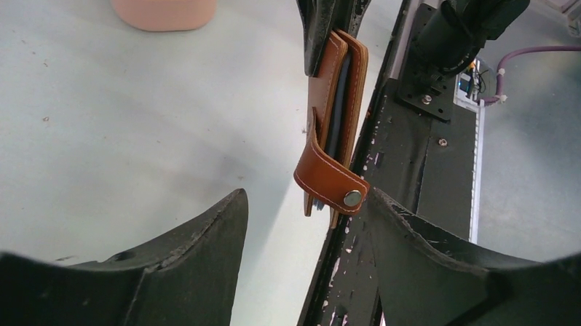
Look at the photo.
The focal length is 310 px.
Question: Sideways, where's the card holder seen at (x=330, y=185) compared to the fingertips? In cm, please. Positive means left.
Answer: -1.2

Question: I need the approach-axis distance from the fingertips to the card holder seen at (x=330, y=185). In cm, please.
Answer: 0.6

